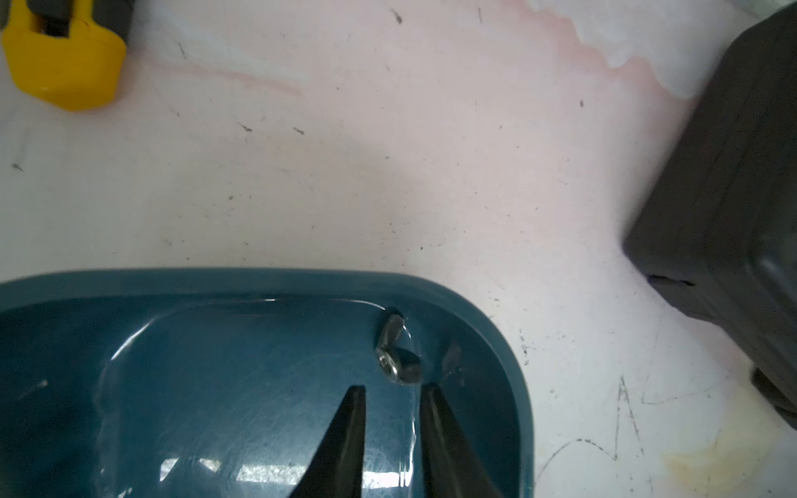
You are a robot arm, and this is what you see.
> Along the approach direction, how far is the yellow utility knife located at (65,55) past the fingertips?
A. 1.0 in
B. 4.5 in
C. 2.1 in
C
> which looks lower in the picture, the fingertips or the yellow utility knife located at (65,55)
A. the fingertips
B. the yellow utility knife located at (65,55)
A
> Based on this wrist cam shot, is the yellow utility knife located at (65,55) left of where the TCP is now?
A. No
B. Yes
B
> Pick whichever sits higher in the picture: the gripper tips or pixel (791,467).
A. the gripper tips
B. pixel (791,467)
A
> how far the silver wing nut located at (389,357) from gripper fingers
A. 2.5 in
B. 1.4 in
B
